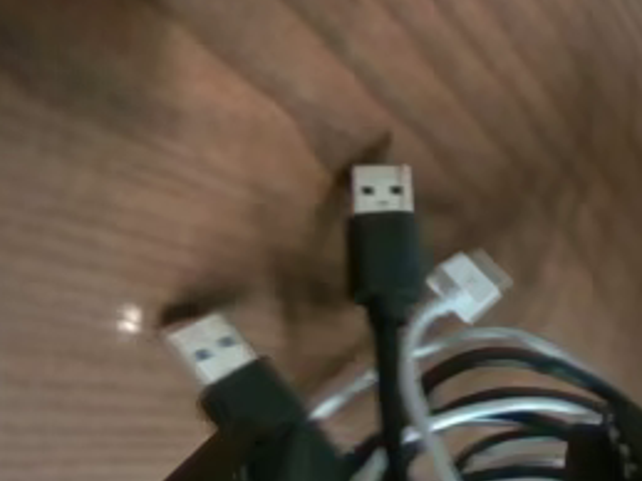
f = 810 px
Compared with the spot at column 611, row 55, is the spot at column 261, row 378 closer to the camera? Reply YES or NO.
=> YES
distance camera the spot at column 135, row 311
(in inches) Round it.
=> 6
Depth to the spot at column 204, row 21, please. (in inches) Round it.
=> 5
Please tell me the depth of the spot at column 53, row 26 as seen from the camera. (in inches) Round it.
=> 5
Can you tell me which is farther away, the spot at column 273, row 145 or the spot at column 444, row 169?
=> spot at column 444, row 169
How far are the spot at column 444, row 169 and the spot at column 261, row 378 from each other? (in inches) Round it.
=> 3
